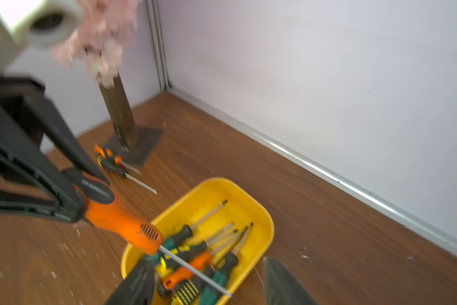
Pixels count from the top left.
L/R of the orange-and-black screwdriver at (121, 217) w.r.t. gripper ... Left.
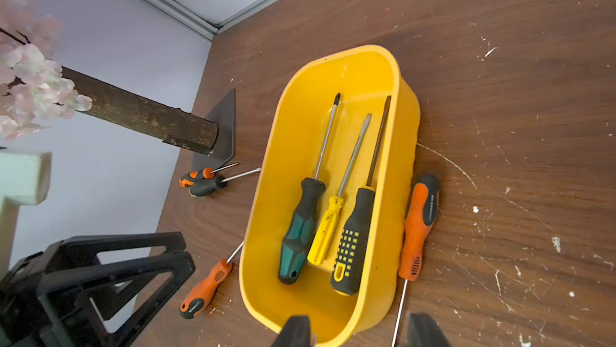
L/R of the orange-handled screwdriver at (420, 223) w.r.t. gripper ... Right.
